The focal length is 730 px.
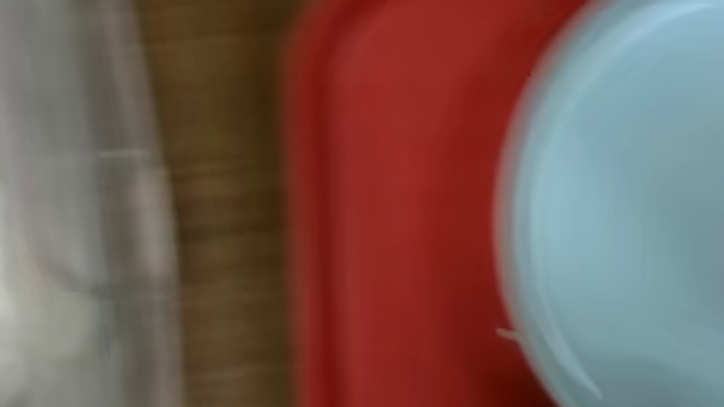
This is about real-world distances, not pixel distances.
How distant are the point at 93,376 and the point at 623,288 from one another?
7.06 inches

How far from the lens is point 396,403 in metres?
0.244

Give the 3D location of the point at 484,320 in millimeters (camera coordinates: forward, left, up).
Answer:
(247, -42, -40)

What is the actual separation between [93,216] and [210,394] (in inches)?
2.70

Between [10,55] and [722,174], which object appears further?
[722,174]

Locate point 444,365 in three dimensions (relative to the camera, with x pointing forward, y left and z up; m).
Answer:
(0.245, -0.028, -0.055)

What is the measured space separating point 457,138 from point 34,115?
0.133 meters

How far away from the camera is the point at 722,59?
25.4 centimetres

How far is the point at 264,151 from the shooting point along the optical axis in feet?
0.801

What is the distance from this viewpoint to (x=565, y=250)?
0.249 m

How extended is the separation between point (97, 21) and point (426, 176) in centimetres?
11.5

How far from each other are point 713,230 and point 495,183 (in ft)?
0.265

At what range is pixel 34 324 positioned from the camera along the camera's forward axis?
0.222 meters

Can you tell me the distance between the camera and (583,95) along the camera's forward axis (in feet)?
0.817

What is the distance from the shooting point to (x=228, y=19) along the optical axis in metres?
0.245

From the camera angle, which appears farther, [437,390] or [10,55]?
[437,390]

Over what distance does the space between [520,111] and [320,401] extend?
11.9 centimetres

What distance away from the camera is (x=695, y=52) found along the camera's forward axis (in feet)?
0.831

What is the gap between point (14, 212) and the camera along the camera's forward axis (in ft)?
0.724

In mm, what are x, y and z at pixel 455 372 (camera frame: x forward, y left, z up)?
(245, -32, -58)
